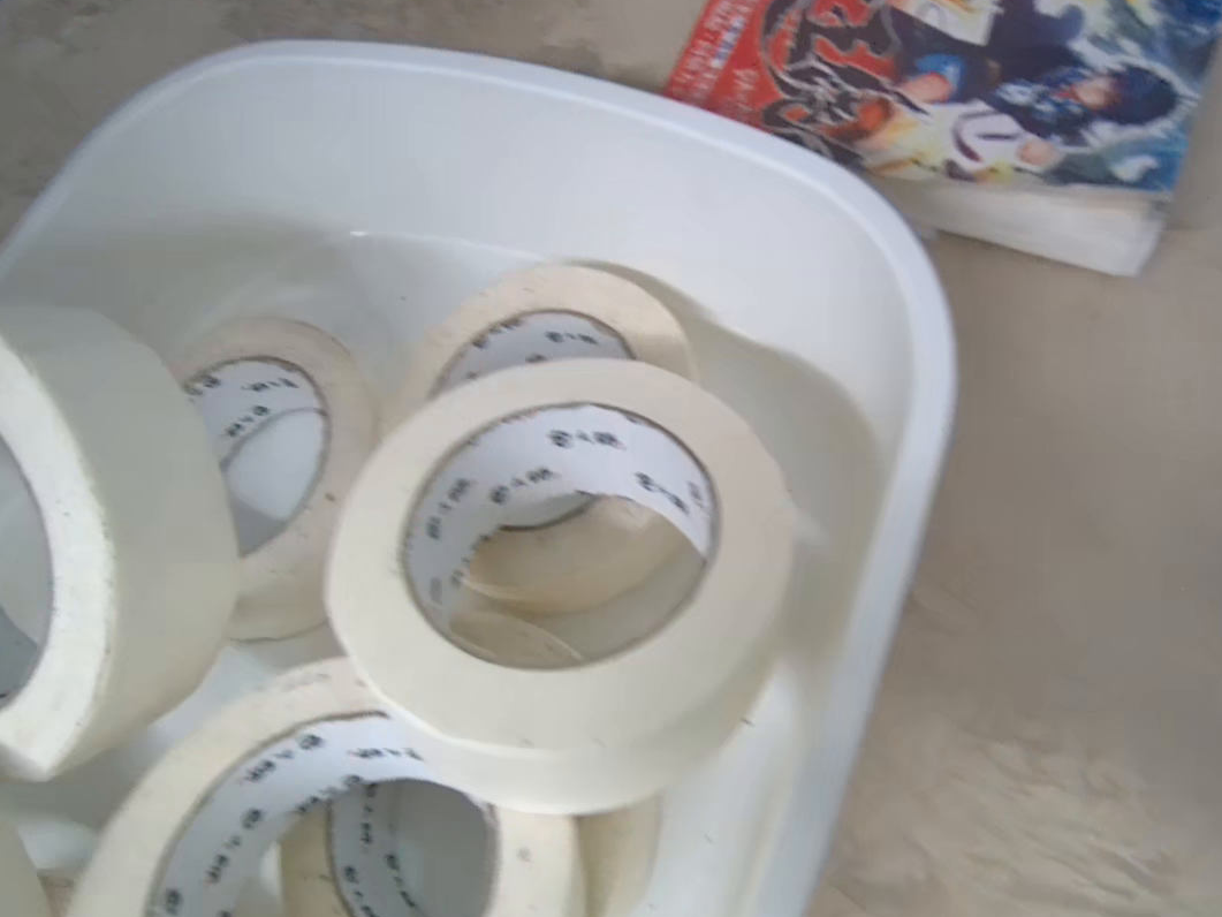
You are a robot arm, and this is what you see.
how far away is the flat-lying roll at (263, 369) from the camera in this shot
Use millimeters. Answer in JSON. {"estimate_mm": 324}
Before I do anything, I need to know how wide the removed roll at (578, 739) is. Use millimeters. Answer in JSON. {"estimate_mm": 111}
